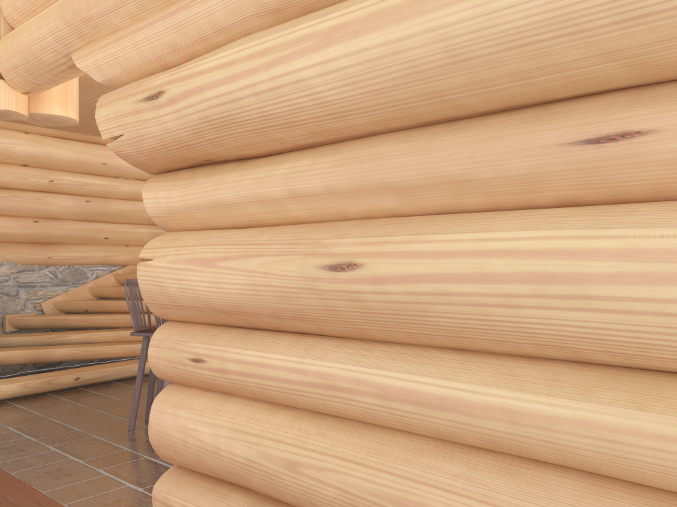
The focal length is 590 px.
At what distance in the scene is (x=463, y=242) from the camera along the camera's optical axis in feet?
5.87

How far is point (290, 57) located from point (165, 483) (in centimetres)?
206

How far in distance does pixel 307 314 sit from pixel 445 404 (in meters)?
0.65

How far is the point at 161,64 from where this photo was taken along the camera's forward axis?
3083 mm

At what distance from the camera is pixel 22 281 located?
310 inches

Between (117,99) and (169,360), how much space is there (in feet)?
4.49

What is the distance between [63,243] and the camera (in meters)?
8.31

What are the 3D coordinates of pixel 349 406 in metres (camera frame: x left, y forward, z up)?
(-0.04, 2.10, -0.54)

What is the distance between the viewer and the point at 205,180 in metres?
2.81

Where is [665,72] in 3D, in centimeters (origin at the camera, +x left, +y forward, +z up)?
(-85, 154, 47)

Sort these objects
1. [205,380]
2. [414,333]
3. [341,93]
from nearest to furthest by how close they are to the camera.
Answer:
[414,333], [341,93], [205,380]

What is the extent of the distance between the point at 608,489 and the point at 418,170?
1.09 m

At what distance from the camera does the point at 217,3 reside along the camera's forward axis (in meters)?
2.65

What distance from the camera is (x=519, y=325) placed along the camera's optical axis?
166cm

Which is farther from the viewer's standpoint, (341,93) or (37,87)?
(37,87)

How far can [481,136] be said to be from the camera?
1.87m

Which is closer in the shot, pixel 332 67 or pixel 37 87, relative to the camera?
pixel 332 67

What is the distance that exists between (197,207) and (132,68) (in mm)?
978

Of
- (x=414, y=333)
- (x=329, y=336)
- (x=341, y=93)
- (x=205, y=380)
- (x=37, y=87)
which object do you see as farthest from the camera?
(x=37, y=87)

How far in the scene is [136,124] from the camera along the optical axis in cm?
293

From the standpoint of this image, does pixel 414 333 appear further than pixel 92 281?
No

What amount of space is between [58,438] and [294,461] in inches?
141

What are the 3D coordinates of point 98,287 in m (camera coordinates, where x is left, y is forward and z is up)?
(3.45, 8.53, -0.49)
